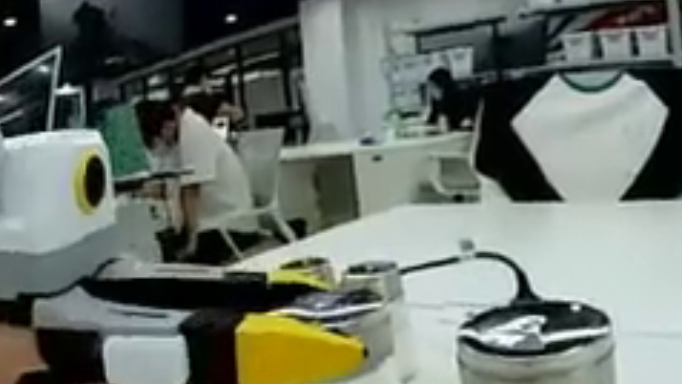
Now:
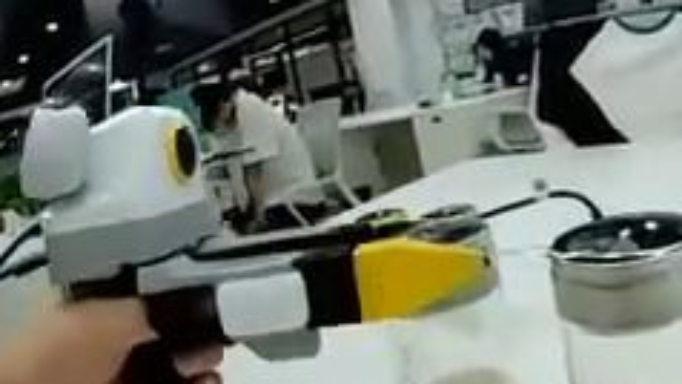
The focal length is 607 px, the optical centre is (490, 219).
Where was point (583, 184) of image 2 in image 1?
[510, 246]
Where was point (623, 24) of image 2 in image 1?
[568, 81]
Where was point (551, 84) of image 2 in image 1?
[492, 136]
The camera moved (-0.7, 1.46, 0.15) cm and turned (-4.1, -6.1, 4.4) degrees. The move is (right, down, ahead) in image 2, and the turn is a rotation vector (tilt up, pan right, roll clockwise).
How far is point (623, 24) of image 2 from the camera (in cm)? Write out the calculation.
Same point in image 1: (568, 81)
Lens distortion: too large to triangulate
Depth by eye ≈ 121.9 cm
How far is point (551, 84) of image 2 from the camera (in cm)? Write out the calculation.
Same point in image 1: (492, 136)
Lens distortion: small
Without the rotation = (492, 136) rotated by (4.1, 6.1, -4.4) degrees = (549, 88)
Disparity in y = 88 - 84 = 4 px, too small to triangulate
Depth by eye ≈ 123.3 cm
